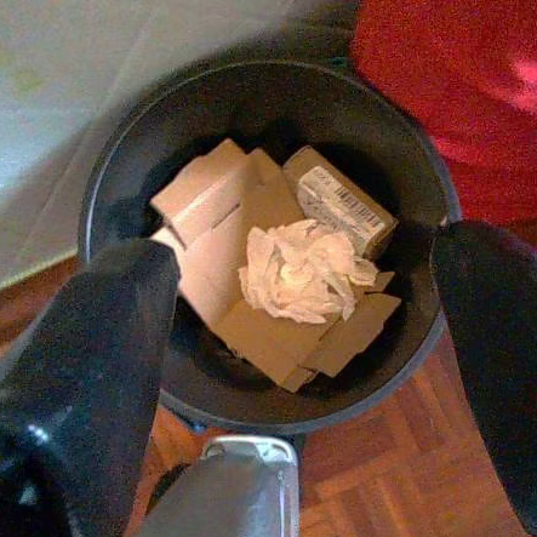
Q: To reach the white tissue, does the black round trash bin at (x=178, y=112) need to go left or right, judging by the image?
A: Right.
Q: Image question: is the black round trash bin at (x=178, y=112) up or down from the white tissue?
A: Up.
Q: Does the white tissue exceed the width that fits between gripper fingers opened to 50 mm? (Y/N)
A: Y.
